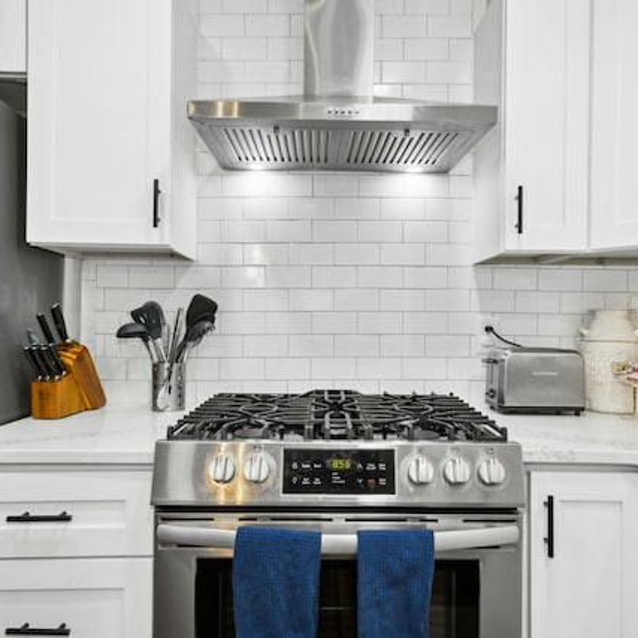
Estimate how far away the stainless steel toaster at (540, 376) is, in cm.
188.6
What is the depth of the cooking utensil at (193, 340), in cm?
198.8
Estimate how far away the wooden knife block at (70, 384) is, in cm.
189.4
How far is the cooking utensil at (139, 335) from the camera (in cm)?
189.9
